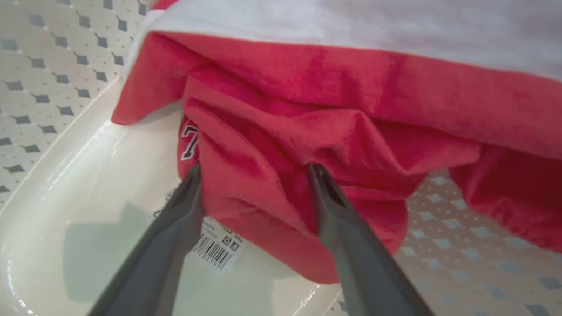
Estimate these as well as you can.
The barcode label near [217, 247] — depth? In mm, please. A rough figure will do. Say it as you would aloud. One hundred sixty-four millimetres
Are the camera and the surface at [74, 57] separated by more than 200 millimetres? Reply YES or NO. NO
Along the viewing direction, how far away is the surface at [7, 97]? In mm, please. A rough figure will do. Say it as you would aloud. Ninety-six millimetres
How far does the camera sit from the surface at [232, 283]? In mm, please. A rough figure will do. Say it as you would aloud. One hundred sixty-seven millimetres
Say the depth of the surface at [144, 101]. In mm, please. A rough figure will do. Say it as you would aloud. One hundred twenty-five millimetres
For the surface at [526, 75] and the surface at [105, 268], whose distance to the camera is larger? The surface at [105, 268]
